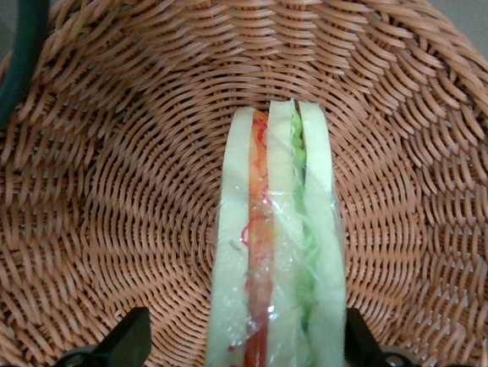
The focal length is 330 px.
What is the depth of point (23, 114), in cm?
15.9
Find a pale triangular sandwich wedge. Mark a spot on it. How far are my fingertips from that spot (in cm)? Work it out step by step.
Where the fingertips would meet: at (248, 313), depth ≈ 16.3 cm
Pale triangular sandwich wedge: at (275, 280), depth ≈ 12.4 cm
Forward = object depth − fingertip depth = 12.4 − 16.3 = -3.9 cm
Right of the fingertips ≈ 1.3 cm
Down from the fingertips ≈ -2.5 cm
Straight-line distance = √(forward² + right² + down²) = √((-3.9)² + 1.3² + (-2.5)²) = 4.8 cm
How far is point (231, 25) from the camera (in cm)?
16.8
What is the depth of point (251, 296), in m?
0.12
